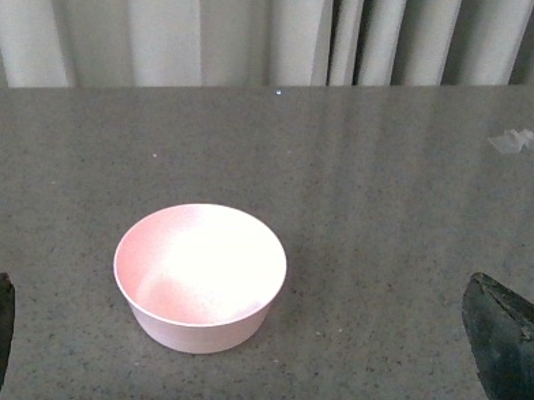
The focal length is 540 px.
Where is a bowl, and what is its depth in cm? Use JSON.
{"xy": [200, 268], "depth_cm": 44.0}
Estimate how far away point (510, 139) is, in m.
0.61
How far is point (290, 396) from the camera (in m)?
0.34
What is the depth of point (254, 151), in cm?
59.3
